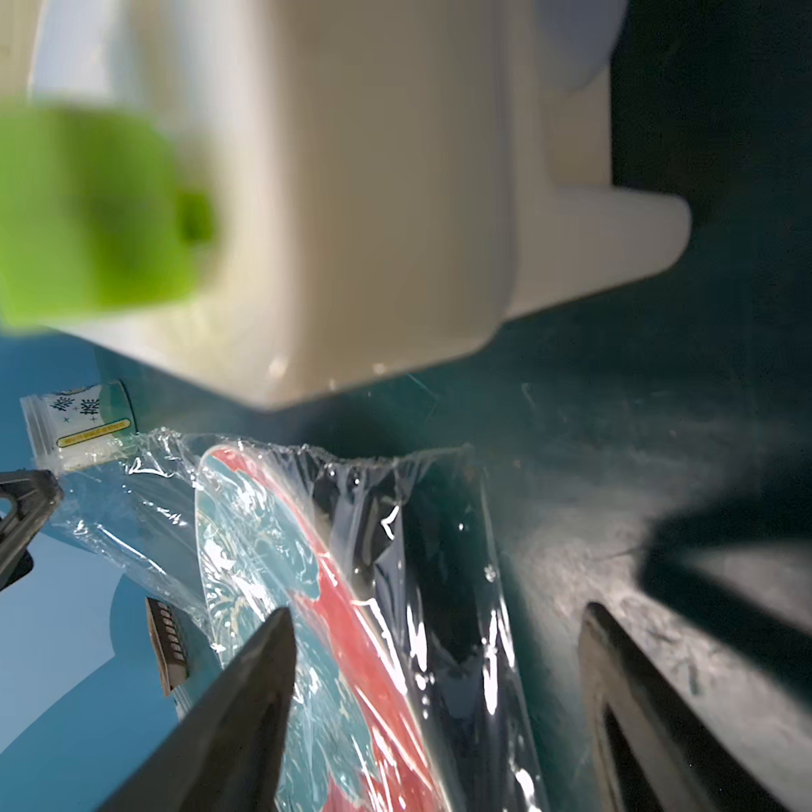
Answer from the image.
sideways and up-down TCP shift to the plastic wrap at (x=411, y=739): Left 0 cm and down 5 cm.
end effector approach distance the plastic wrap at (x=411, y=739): 1 cm.
